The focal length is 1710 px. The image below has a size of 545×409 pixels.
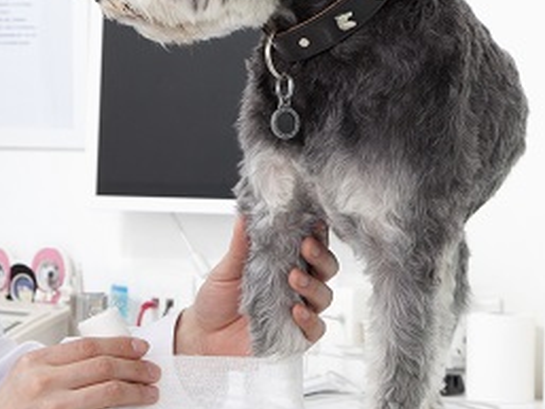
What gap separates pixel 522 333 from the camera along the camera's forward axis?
8.12ft

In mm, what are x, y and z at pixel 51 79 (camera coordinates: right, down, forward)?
(-398, -226, 3077)

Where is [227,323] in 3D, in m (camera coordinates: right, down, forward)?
(-0.04, 0.12, 1.70)

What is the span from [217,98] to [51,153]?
0.49 m

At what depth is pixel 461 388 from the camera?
99.9 inches

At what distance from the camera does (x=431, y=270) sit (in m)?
1.42

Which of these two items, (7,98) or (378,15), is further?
(7,98)

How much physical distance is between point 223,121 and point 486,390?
61 centimetres

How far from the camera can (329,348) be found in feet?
8.51

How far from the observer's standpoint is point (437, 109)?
1.41m

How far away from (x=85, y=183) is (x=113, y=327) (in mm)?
1356

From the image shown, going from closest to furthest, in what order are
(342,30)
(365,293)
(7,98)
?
(342,30) → (365,293) → (7,98)

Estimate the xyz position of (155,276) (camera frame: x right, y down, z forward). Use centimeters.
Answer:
(-20, 12, 295)

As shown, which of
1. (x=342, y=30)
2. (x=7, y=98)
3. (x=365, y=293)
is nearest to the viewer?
(x=342, y=30)

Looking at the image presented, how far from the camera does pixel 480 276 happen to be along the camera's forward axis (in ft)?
8.54

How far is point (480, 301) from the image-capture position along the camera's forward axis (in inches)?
102

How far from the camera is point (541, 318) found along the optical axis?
2.57 m

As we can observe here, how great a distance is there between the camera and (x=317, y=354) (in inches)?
102

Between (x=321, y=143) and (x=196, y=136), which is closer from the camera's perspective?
(x=321, y=143)

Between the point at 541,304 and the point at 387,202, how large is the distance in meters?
1.21

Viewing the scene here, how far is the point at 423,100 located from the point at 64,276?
5.57ft

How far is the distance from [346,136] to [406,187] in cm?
6

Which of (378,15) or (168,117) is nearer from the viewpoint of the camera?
(378,15)
